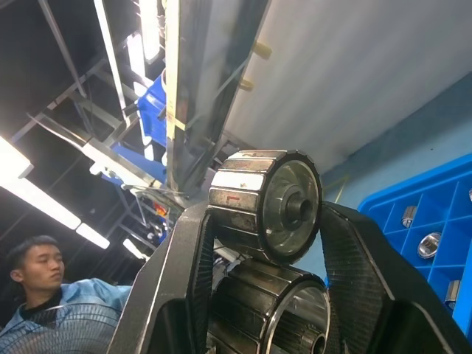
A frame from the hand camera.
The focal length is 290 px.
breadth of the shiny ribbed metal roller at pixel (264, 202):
3.7 centimeters
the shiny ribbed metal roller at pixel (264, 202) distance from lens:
8.4 centimeters
